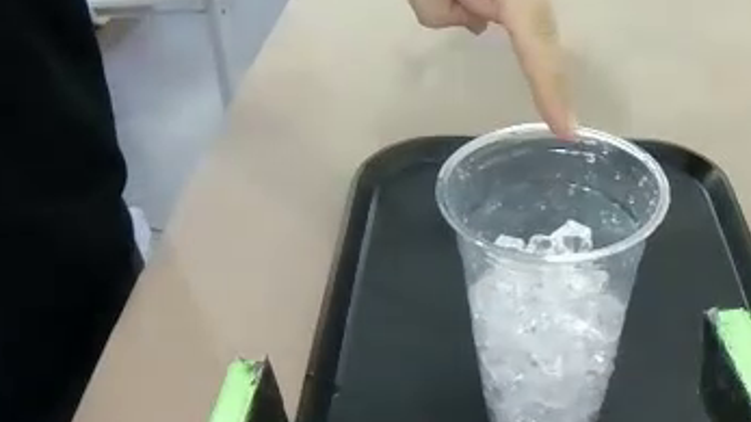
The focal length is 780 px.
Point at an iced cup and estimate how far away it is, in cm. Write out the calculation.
Position in the image: (552, 217)
Endpoints: (485, 397), (570, 140)
Apparent size = √((570 − 485)² + (397 − 140)²) = 271 px
Physical size ≈ 12.8 cm
Depth = focal length × physical size ÷ apparent size = 780 × 12.8 ÷ 271 = 36.8 cm
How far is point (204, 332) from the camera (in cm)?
43.3
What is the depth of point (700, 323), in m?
0.449
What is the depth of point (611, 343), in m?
0.333
